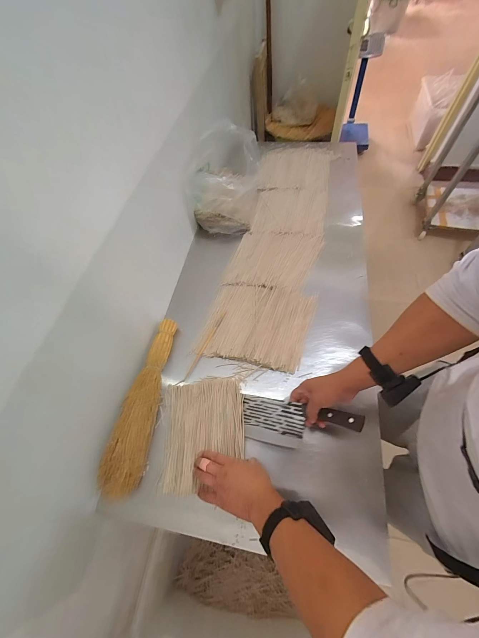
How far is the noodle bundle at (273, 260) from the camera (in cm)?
85.3
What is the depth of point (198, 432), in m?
0.572
